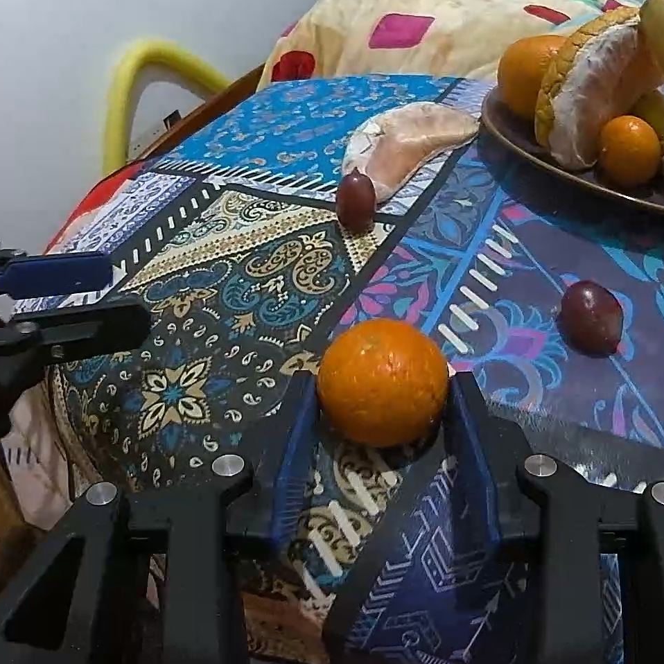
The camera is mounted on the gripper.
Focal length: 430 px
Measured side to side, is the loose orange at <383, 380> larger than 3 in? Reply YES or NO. NO.
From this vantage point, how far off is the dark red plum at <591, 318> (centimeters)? Around 12.8 cm.
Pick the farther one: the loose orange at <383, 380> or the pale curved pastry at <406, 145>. The pale curved pastry.
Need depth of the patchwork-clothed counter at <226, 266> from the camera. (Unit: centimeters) Around 19.5 cm.
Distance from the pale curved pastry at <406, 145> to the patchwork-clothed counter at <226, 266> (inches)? Around 4.6 in.
